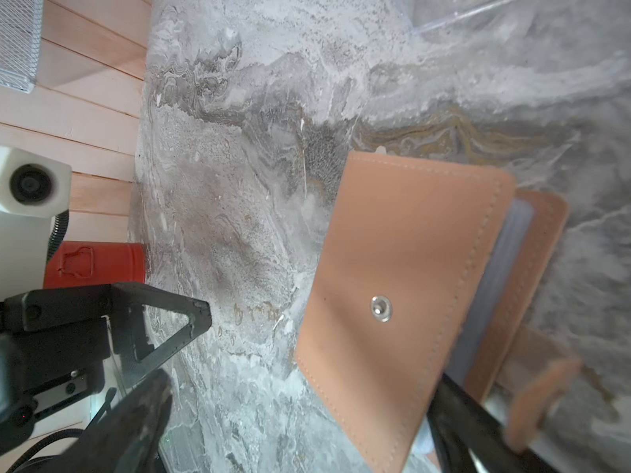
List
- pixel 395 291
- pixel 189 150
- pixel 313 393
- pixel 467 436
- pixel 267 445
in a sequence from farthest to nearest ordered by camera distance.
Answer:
pixel 189 150 → pixel 267 445 → pixel 313 393 → pixel 395 291 → pixel 467 436

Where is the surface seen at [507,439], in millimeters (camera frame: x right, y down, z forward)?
(46, 46, 68)

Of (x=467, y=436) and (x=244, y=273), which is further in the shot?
(x=244, y=273)

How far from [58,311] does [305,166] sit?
167 millimetres

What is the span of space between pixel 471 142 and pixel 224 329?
0.215 metres

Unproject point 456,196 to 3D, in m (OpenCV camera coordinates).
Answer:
(0.043, -0.012, 0.086)

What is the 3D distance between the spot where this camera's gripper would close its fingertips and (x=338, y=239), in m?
0.059

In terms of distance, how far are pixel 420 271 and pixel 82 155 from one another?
0.599 meters

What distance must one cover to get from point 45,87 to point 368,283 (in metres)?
0.597

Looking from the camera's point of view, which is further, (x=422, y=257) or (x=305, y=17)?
(x=305, y=17)

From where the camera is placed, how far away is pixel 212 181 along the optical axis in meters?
0.253

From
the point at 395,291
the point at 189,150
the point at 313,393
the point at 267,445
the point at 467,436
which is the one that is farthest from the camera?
the point at 189,150

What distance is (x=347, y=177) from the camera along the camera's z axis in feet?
0.402

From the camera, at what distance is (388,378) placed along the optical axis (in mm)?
100

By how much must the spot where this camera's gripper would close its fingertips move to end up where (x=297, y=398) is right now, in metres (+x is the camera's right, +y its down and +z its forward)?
(-0.004, 0.047, 0.073)

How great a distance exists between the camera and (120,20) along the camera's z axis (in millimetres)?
443

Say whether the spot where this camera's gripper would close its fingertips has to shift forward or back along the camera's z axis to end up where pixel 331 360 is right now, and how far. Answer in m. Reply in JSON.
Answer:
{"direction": "forward", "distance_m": 0.028}

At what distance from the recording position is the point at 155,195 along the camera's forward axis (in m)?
0.365

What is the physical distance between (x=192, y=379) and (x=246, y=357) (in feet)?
0.349

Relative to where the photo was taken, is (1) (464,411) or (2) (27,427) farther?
(2) (27,427)

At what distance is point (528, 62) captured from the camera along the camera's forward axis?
10.1 cm

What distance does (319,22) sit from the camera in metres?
0.168

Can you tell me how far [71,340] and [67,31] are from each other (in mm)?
519

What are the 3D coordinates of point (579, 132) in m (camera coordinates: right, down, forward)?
(0.084, -0.031, 0.092)

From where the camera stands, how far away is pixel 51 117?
0.406m

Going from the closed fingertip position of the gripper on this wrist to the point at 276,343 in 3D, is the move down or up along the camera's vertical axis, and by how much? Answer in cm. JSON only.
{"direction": "down", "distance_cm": 2.0}

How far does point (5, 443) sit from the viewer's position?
0.110 meters
